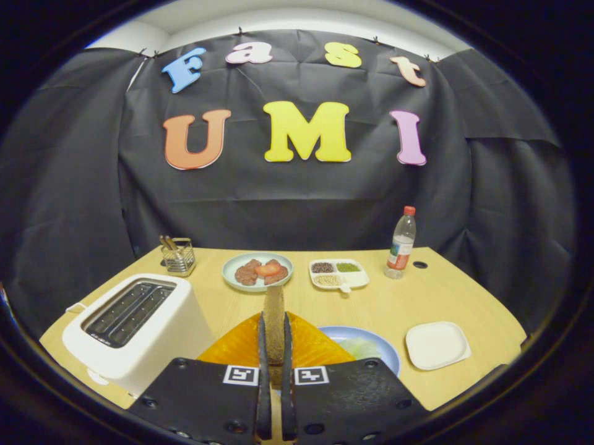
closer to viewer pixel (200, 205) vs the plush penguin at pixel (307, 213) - Not found
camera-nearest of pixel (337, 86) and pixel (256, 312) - Pixel (256, 312)
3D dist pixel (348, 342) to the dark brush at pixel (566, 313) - Not in frame
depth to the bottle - 49.3 cm
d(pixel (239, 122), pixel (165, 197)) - 48.4 cm
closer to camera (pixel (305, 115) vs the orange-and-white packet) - Orange-and-white packet not found
